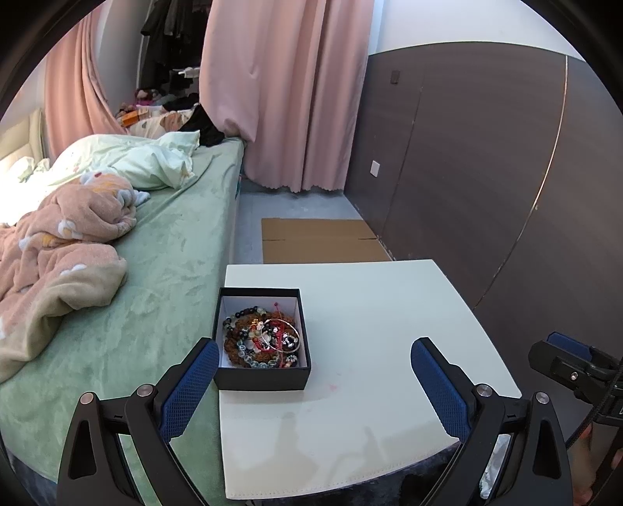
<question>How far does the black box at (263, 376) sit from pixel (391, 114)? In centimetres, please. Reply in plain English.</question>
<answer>Going straight from pixel (391, 114) to the black box at (263, 376) covers 140.9 centimetres.</answer>
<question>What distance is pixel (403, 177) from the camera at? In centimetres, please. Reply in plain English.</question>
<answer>Pixel (403, 177) is at a depth of 109.2 centimetres.</answer>
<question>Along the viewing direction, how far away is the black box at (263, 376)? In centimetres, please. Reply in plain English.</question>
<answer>The black box at (263, 376) appears at a camera distance of 22.3 centimetres.</answer>
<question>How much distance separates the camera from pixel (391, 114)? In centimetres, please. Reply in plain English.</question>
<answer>The camera is separated from pixel (391, 114) by 109.6 centimetres.</answer>
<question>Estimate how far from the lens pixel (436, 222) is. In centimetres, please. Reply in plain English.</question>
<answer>The scene depth at pixel (436, 222) is 90.2 centimetres.</answer>
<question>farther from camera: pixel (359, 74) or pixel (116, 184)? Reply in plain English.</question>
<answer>From the camera's viewpoint, the farther of pixel (359, 74) and pixel (116, 184) is pixel (359, 74).</answer>
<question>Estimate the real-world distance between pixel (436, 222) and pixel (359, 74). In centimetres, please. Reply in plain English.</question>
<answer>The distance from pixel (436, 222) to pixel (359, 74) is 119.1 centimetres.</answer>
